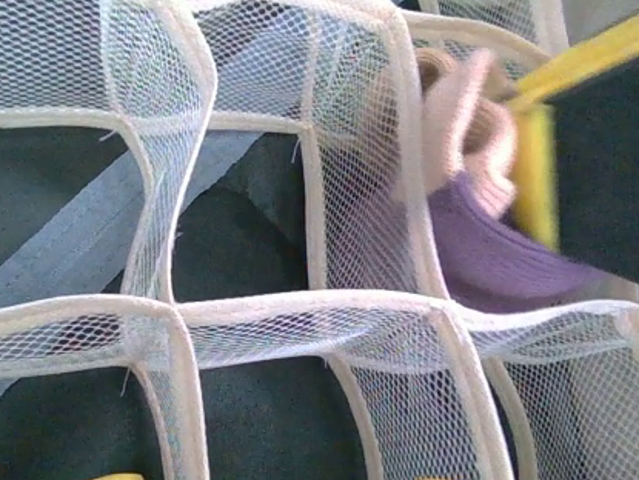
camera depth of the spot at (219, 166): 21.7 cm
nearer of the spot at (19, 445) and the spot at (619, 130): the spot at (619, 130)
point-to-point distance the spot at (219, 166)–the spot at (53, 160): 5.6 cm
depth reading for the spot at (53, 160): 19.3 cm
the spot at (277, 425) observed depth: 19.8 cm
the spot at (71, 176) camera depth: 19.4 cm
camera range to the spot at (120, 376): 18.0 cm
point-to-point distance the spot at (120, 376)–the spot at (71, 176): 6.7 cm
